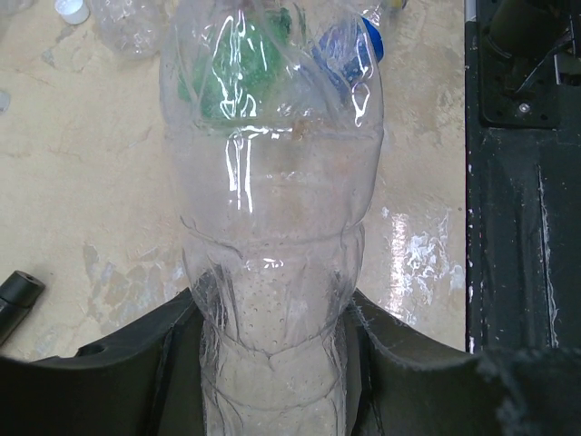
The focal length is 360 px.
### Find the depth of the spot at pixel column 142, row 397. (Unit: cm) Number only.
6.6

### Find the depth of the spot at pixel column 231, row 325. (Unit: cm) Number only.
7.8

### Find the depth of the spot at pixel column 524, row 190. (Unit: cm) Number only.
31.3

### Find the depth of the spot at pixel column 317, row 383. (Unit: cm) Number only.
8.2

### Find the depth of the spot at pixel column 448, row 222. (Unit: cm) Number only.
31.2

### Find the depth of the spot at pixel column 250, row 14. (Unit: cm) Number only.
7.2

### Give the depth of the spot at pixel column 86, row 28 relative to the camera. (Unit: cm) Number only.
40.0

